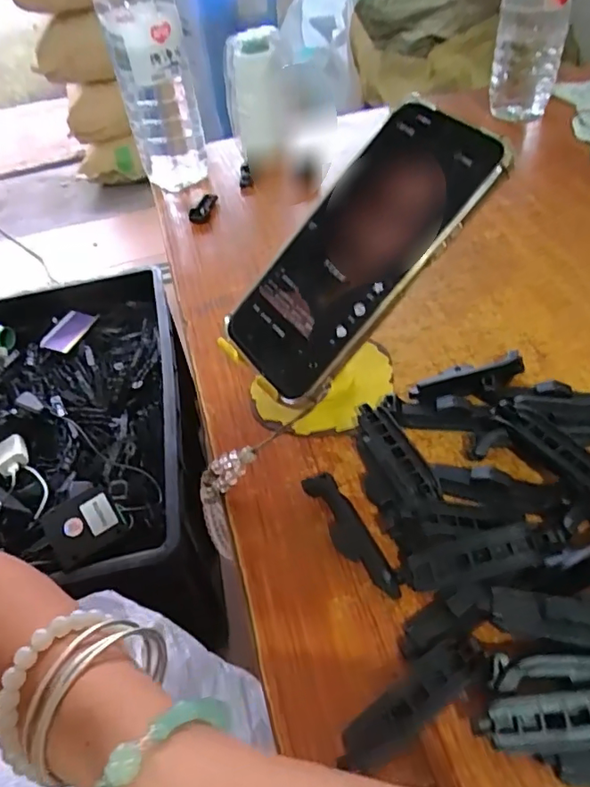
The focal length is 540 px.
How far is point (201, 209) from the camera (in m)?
0.514
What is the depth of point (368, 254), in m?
0.289
